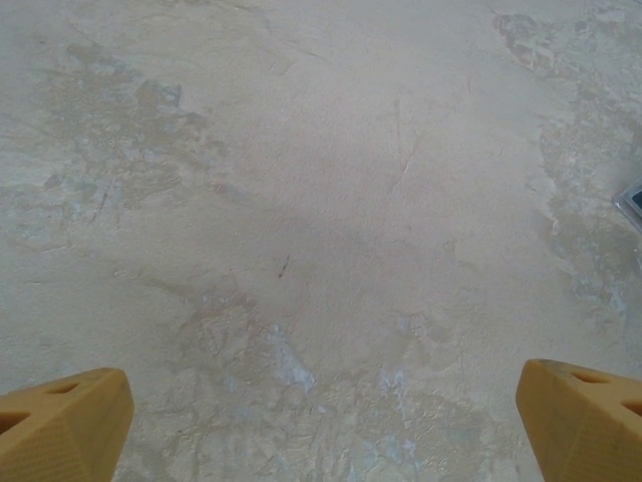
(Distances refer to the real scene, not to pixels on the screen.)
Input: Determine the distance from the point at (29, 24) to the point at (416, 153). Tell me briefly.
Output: Somewhere around 258 millimeters.
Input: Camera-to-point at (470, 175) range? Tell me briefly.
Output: Somewhere near 274 millimeters.
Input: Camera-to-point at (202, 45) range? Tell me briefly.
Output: Looks like 264 millimeters.
